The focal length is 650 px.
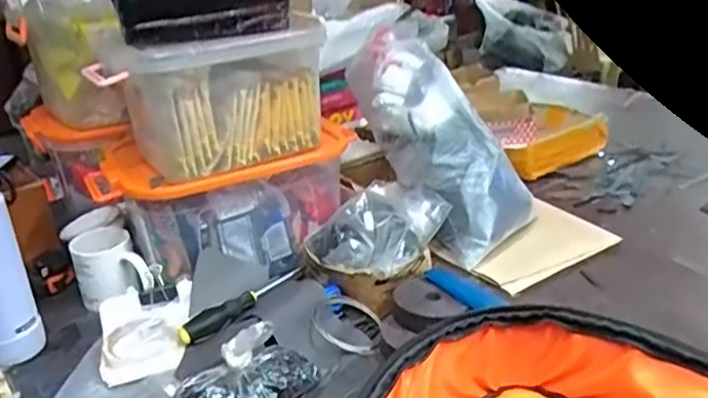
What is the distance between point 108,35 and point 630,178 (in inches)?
35.44

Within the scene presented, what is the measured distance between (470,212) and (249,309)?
1.105ft

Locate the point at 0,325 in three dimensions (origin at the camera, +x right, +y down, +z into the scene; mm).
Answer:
(-433, 155, 793)

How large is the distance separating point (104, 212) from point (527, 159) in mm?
709

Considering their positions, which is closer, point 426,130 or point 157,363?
point 157,363

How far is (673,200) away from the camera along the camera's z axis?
1066 mm

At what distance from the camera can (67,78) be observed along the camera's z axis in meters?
1.092

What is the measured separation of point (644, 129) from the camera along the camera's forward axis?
131.8 centimetres

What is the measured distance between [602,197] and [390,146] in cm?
37.9

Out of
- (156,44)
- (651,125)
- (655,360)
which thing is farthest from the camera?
(651,125)

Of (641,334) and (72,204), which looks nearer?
(641,334)

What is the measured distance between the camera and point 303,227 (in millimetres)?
951

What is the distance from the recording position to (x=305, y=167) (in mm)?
939

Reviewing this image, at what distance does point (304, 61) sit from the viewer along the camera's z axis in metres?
0.898

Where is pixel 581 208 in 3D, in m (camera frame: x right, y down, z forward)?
(0.372, 0.016, 1.058)

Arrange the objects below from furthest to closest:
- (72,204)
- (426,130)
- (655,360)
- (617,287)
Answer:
(72,204) → (426,130) → (617,287) → (655,360)

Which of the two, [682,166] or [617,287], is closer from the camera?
[617,287]

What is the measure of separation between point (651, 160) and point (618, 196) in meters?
0.169

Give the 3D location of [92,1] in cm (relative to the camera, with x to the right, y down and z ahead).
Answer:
(-35.3, -26.7, 87.5)

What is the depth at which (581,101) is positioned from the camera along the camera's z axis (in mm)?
1565

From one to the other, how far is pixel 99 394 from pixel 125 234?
24.6 centimetres

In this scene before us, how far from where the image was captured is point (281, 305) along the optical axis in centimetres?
84.1

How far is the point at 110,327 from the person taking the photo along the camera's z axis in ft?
2.739
